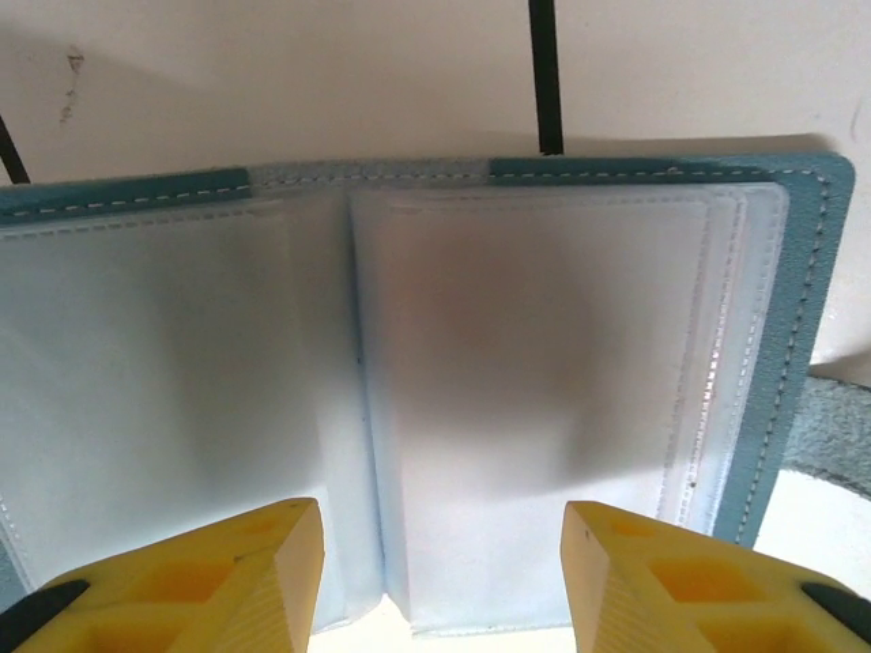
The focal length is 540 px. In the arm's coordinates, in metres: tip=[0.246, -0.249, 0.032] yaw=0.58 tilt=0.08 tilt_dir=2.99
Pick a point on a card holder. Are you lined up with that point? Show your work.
Card holder: pixel (545, 382)
Where the gripper would land: (444, 477)
Offset right in the picture ≈ 0.018 m
Offset up in the picture ≈ 0.020 m
Picture right, in the arm's axes = (cos(yaw), sin(yaw)) = (cos(0.58), sin(0.58)) = (0.836, 0.548)
Picture up, in the arm's axes = (-sin(yaw), cos(yaw)) = (-0.548, 0.836)
Move = offset right * picture right + offset up * picture up = 0.018 * (0.836, 0.548) + 0.020 * (-0.548, 0.836) = (0.004, 0.027) m
Target = tip + move = (0.246, -0.249) + (0.004, 0.027) = (0.250, -0.222) m
Distance to move = sqrt(0.004^2 + 0.027^2) = 0.027 m
Lined up (within 0.02 m)? 0.027 >= 0.02, so no
